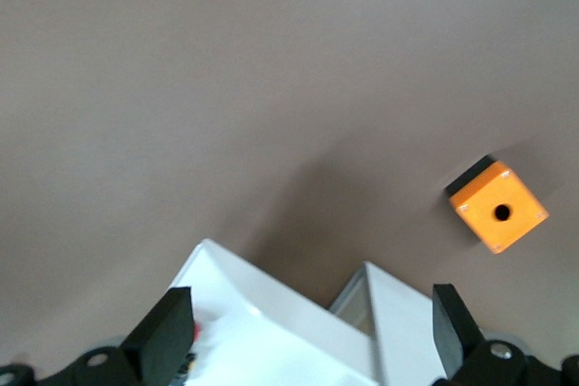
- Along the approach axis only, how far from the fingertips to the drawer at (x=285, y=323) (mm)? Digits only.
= 169
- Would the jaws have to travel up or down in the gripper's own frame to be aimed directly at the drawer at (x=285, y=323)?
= down
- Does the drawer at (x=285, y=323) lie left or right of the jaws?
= left
